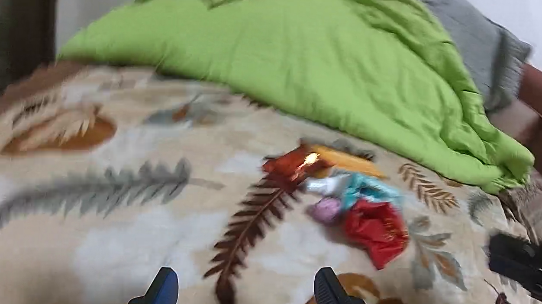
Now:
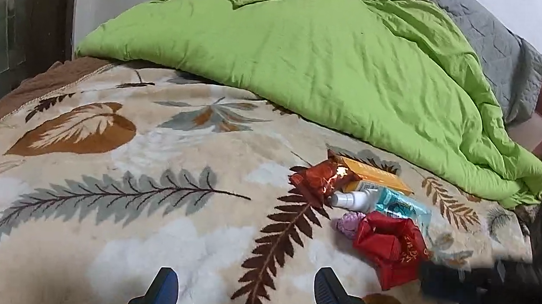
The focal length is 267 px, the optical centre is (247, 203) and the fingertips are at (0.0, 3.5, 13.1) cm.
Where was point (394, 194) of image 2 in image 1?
[366, 178]
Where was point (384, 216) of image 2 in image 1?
[365, 201]
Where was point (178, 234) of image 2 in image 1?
[154, 222]
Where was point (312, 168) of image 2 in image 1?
[283, 156]
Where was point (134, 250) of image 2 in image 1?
[114, 238]
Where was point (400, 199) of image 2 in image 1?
[371, 183]
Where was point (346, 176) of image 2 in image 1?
[317, 163]
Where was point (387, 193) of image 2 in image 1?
[358, 177]
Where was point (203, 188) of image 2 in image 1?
[178, 179]
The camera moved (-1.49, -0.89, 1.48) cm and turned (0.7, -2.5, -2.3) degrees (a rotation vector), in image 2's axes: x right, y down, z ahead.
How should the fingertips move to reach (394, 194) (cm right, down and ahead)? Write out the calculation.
Same point in image 1: (366, 178)
Lens distortion: too large to triangulate
Depth ≈ 25.7 cm
Right of the camera ≈ 15.9 cm
Down from the camera ≈ -1.0 cm
From the fingertips = (right, down, depth) − fingertips = (15.9, -1.0, 25.7) − (0.0, 3.5, 13.1) = (15.9, -4.5, 12.6) cm
Between the fingers? no
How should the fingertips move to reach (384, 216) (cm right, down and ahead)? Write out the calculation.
Same point in image 1: (365, 201)
Lens distortion: too large to triangulate
Depth ≈ 22.8 cm
Right of the camera ≈ 12.9 cm
Down from the camera ≈ 1.2 cm
From the fingertips = (right, down, depth) − fingertips = (12.9, 1.2, 22.8) − (0.0, 3.5, 13.1) = (12.9, -2.3, 9.7) cm
Between the fingers? no
